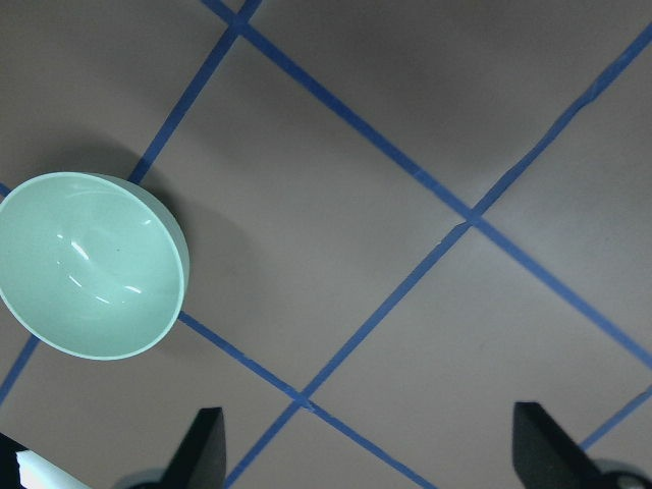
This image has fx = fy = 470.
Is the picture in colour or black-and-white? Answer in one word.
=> Colour
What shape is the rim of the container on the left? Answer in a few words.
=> Round, seen as an oval
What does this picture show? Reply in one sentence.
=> A pale green bowl sits on a grey surface crossed by blue lines, with dark gripper fingers at the bottom edge.
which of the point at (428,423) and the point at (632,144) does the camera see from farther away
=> point at (428,423)
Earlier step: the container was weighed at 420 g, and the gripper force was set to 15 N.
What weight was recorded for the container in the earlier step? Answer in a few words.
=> 420 g
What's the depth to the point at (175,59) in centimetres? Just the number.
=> 36.0
